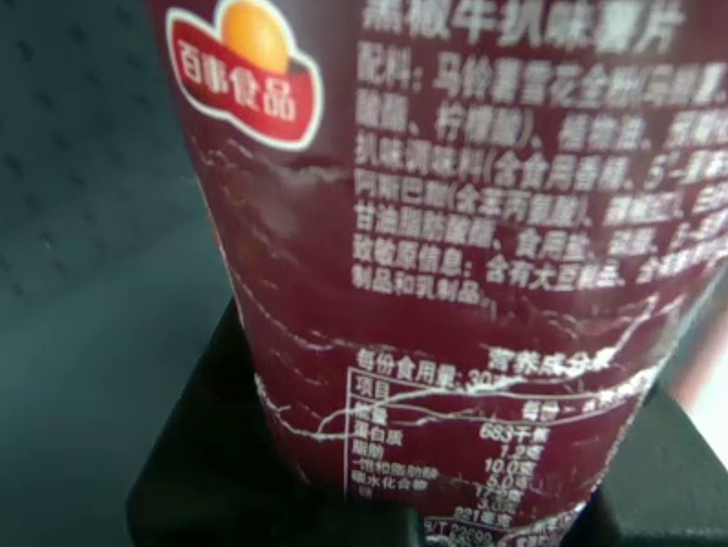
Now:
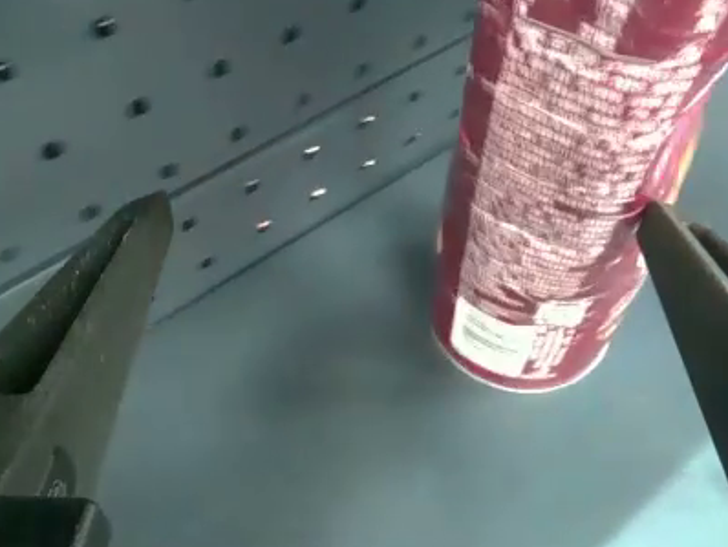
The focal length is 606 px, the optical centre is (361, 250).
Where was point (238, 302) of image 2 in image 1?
[83, 292]
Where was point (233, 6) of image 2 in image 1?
[67, 105]
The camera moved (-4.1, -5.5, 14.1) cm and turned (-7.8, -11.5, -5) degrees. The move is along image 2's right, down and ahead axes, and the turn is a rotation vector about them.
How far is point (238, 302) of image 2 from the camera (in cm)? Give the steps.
In image 1: (83, 292)
Lens distortion: small
With the camera's turn undone = (83, 292) rotated by (7.8, 11.5, 5) degrees = (220, 191)
Disparity in y = 191 - 302 = -111 px
Pixels from centre = 191 - 250 = -59 px
Depth = (focal length × move down - pixels from centre × move ahead) / disparity = (606 × (-5.5) - (-59) × 14.1) / (-111) = (-3333 - (-831.9)) / (-111) = -2501.1 / (-111) = 22.5 cm
